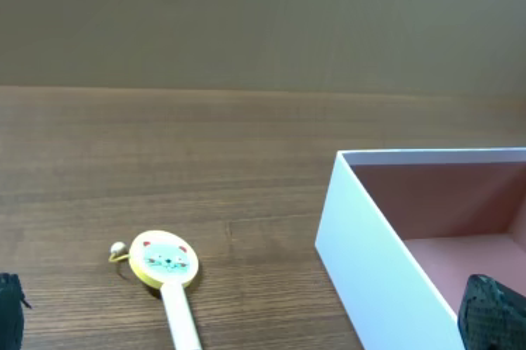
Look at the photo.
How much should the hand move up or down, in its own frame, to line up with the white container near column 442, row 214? 15.3 centimetres down
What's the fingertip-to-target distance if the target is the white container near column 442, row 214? 32.9 centimetres
